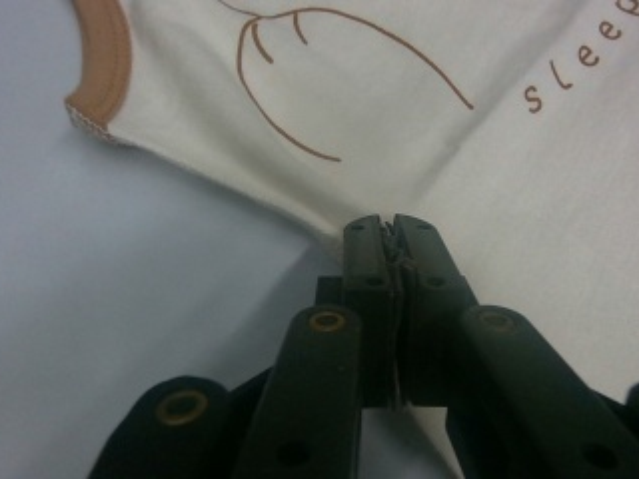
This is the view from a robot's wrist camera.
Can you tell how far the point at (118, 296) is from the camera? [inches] Roughly 4.3 in.
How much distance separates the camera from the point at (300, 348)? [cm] Roughly 6.6 cm.
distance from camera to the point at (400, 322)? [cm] Roughly 8.2 cm.
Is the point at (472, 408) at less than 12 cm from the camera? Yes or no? Yes.
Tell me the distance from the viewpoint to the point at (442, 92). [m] Roughly 0.128 m.
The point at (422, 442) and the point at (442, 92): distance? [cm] Roughly 9.6 cm.
